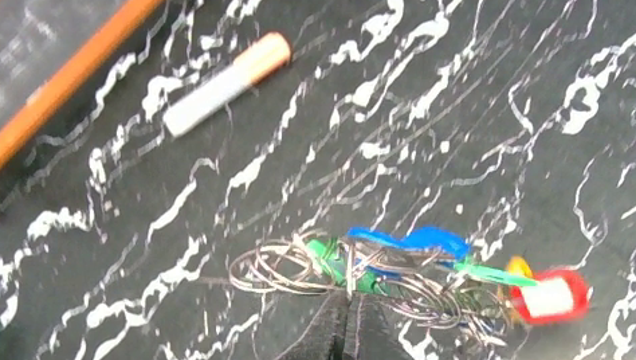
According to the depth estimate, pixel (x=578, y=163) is 38 cm from the camera.
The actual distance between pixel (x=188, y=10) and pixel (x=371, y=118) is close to 22 cm.
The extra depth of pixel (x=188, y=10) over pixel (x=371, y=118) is 11 cm.
